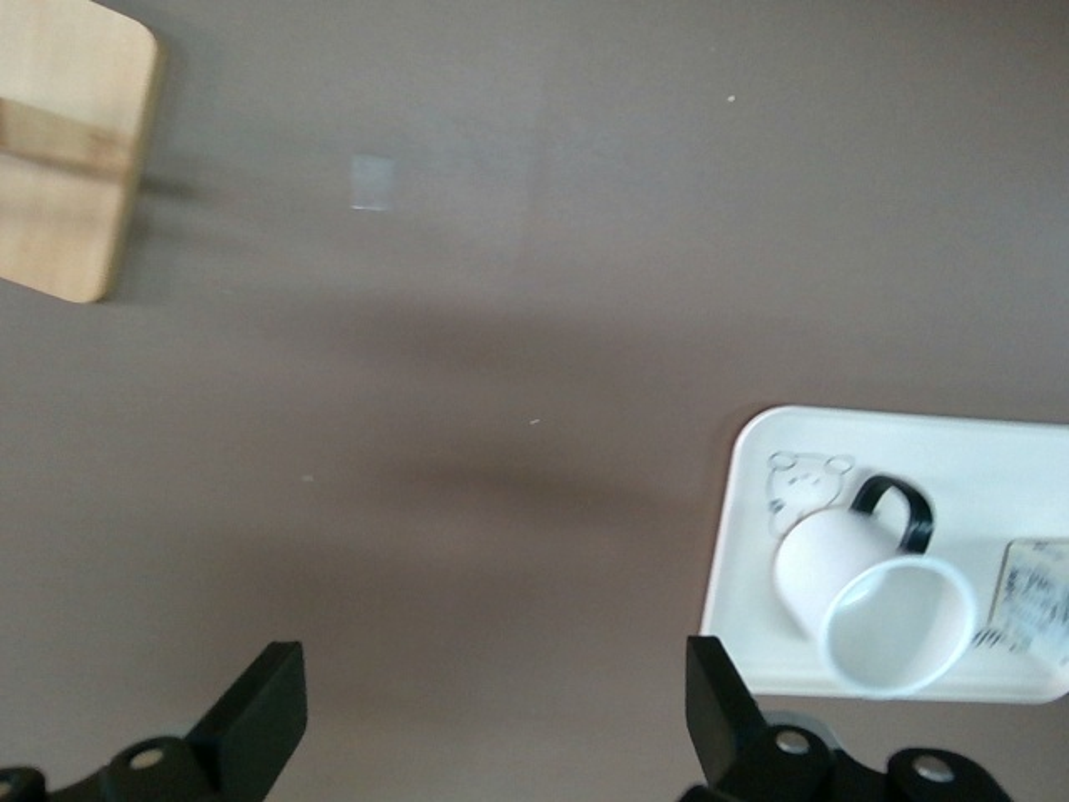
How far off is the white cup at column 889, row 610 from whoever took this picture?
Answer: approx. 0.440 meters
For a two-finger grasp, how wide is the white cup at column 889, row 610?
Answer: approx. 0.087 meters
